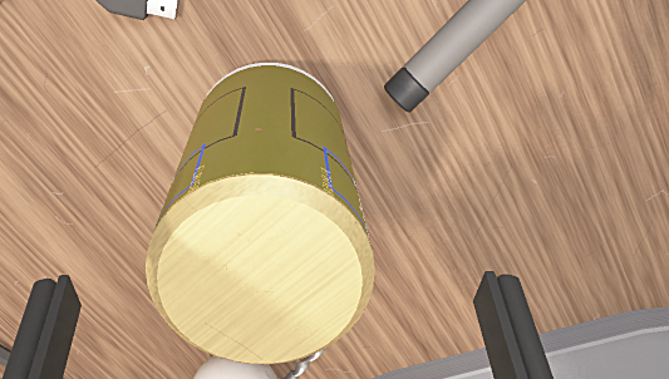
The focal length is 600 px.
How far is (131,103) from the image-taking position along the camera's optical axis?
266 millimetres

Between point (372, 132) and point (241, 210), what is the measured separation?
0.135 metres

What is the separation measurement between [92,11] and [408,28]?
13.3 centimetres

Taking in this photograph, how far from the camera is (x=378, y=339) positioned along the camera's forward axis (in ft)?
1.105

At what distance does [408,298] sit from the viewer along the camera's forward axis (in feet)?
1.067

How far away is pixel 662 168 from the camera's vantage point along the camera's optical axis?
0.987 feet

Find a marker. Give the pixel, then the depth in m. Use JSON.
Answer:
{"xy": [492, 5], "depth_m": 0.244}

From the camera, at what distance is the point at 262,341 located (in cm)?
17.7

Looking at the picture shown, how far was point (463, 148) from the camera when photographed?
28.8 centimetres

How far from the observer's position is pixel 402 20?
0.852 feet

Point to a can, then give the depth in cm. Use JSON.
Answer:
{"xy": [262, 224], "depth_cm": 15.9}

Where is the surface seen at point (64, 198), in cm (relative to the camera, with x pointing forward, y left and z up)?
(28.4, 13.2, -0.5)

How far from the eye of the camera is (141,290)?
311mm

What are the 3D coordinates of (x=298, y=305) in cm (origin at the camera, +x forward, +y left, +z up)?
(17.2, 1.1, -3.4)
